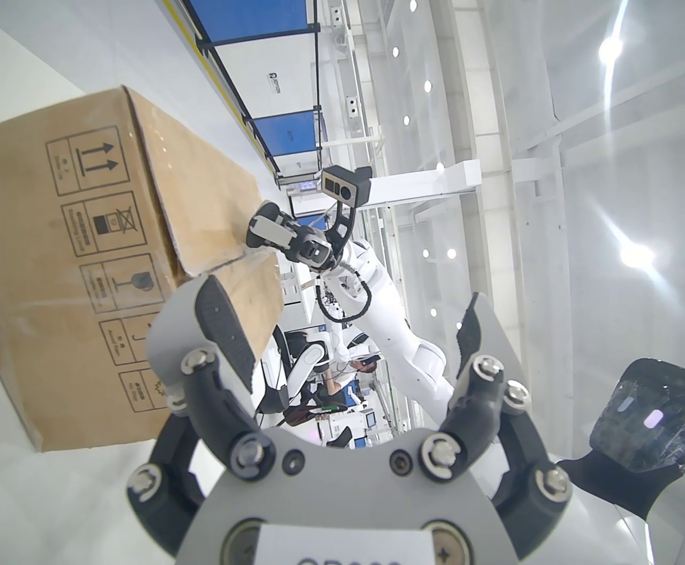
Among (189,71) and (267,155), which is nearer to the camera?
(189,71)

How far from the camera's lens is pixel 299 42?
7.947 feet

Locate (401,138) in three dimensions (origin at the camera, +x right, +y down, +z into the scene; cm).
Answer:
(164.5, -460.3, 807.5)

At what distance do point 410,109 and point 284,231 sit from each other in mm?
9474

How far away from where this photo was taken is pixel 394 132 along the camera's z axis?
7999mm

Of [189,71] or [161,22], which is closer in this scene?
[161,22]

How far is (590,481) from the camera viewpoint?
40.7 centimetres

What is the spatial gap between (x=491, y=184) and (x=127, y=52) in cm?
683.4

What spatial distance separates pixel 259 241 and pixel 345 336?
1.881 meters

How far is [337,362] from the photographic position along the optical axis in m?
2.056

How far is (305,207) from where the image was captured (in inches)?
290.59

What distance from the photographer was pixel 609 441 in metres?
0.416

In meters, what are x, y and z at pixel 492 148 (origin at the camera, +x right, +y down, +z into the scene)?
(3.463, -3.262, 6.054)

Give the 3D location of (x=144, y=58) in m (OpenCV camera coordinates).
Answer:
(-1.203, -1.313, 1.363)

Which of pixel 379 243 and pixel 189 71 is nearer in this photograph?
pixel 189 71

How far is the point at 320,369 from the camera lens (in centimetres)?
215.0

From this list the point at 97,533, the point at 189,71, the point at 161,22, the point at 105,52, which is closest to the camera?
the point at 97,533

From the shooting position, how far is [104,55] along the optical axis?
104.5cm

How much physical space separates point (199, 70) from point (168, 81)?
78.7cm

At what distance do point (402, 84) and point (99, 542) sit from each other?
9854 millimetres

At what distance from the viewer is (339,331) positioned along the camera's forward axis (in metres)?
1.988

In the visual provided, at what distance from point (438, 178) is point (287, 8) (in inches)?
202.30

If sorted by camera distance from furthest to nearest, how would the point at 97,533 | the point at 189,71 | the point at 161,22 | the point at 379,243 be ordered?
1. the point at 379,243
2. the point at 189,71
3. the point at 161,22
4. the point at 97,533
